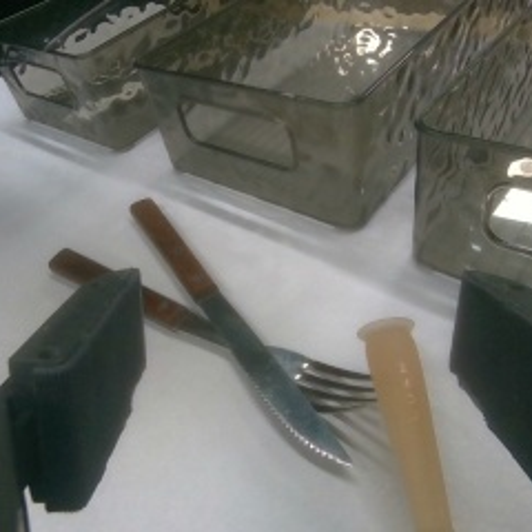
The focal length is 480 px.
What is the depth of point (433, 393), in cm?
19.2
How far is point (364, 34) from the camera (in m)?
0.441
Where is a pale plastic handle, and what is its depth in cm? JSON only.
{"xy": [397, 371], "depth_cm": 16.4}
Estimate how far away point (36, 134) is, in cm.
41.8
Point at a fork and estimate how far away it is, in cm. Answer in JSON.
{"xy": [338, 389], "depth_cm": 19.7}
